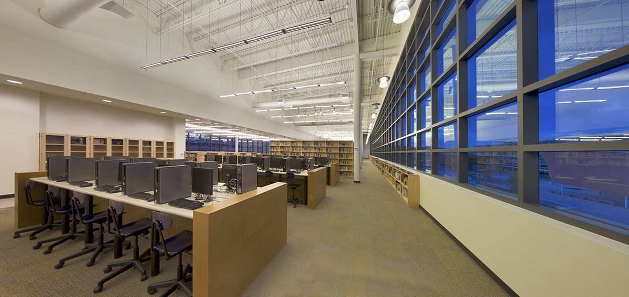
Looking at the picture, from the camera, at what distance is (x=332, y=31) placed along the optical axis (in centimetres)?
632

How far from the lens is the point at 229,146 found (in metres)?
18.2

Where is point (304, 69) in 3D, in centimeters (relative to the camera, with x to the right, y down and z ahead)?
(-49, -398, 880)

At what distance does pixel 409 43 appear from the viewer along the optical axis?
5363mm

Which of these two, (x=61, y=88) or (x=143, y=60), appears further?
(x=143, y=60)

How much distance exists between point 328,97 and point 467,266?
9357 mm

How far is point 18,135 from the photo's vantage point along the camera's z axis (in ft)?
15.3

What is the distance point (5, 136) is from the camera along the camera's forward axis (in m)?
4.50

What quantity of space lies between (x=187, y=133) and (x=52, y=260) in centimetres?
1428

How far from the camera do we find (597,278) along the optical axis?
43.4 inches

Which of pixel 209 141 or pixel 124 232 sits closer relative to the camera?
pixel 124 232

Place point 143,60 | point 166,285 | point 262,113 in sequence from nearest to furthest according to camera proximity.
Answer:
point 166,285, point 143,60, point 262,113

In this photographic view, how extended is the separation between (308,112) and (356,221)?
11.4 meters

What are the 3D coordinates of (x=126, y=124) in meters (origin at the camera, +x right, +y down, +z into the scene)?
(-7.56, -0.95, 6.97)

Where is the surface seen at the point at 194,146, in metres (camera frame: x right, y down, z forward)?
(-10.94, -0.14, 15.87)

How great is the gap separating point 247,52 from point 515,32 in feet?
26.5

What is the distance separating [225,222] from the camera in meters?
1.50

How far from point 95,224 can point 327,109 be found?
11.1m

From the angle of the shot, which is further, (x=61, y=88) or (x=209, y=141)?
(x=209, y=141)

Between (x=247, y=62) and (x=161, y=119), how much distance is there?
4.84 m

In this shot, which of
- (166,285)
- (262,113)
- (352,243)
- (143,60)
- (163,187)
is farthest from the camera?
(262,113)

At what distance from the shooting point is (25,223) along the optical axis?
119 inches

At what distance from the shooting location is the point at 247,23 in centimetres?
608
